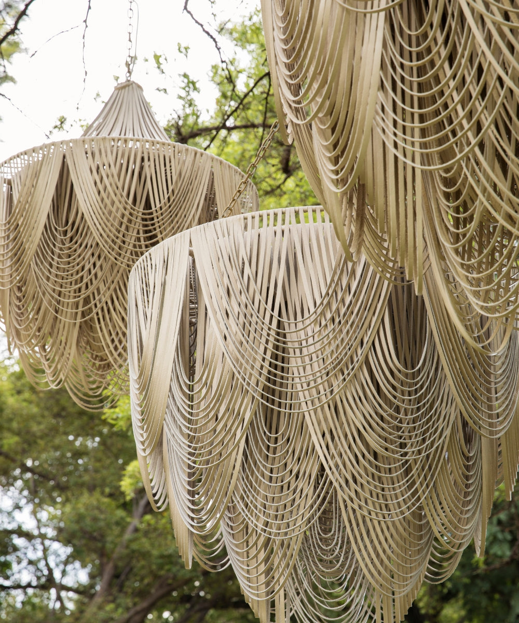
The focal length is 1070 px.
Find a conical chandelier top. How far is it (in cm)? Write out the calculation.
Pixel: (126, 115)
Edge pixels: (97, 115), (154, 116)
Apparent size = sqrt((154 - 97)**2 + (116 - 115)**2) = 57 px
True size ~ 16.8 cm
Depth = focal length * true size / apparent size = 1070 * 16.8 / 57 = 315.4 cm
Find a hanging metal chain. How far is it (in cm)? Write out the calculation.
Pixel: (252, 167)
Edge pixels: (221, 218), (278, 122)
Apparent size = sqrt((278 - 221)**2 + (218 - 122)**2) = 112 px
True size ~ 27.3 cm
Depth = focal length * true size / apparent size = 1070 * 27.3 / 112 = 260.8 cm
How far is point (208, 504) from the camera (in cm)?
236.0
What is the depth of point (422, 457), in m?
2.27
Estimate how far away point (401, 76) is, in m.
1.94
